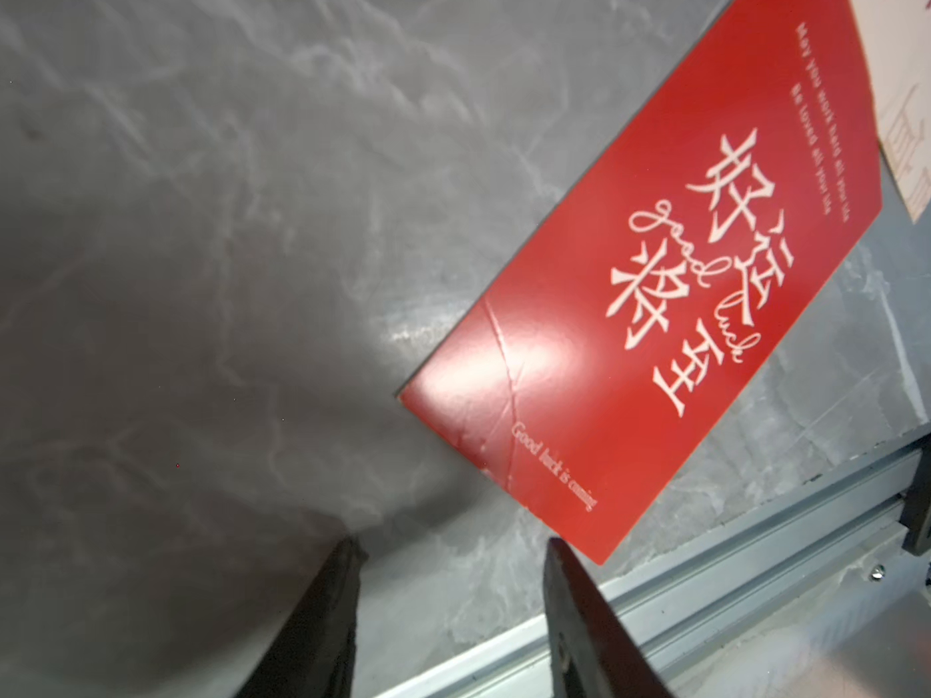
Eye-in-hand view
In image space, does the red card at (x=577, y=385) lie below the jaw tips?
No.
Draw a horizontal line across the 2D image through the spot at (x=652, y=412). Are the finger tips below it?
Yes.
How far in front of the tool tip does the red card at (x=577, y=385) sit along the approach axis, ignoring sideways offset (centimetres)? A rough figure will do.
The red card at (x=577, y=385): 3 cm.
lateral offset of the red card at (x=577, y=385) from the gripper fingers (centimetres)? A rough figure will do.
3 cm right, roughly.
